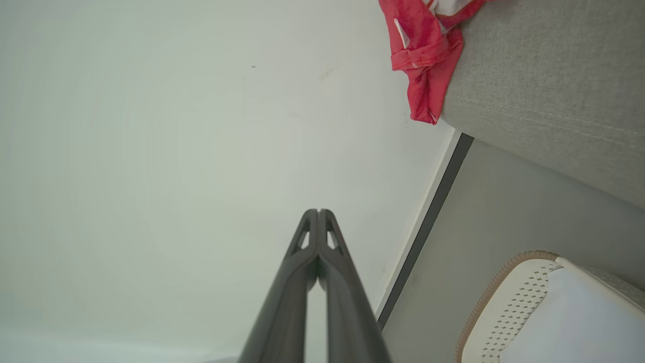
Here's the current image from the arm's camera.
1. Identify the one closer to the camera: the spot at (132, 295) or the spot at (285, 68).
The spot at (285, 68)
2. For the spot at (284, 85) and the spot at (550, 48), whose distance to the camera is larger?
The spot at (284, 85)
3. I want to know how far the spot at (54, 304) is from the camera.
80.0 cm
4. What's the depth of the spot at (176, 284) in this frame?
81.3 cm
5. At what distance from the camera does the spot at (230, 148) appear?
63.0 cm
